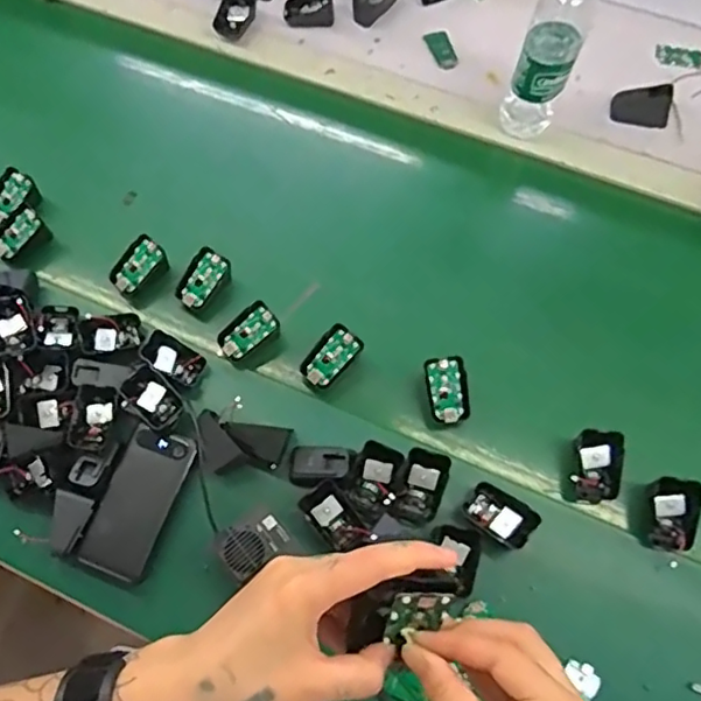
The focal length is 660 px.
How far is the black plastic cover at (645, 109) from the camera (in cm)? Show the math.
Opposite edges: (609, 104), (672, 104)
Physical span: about 7.8 cm
Span in pixels = 672 - 609 = 63 px
Depth = focal length * physical span / span in pixels = 660 * 7.8 / 63 = 81.7 cm
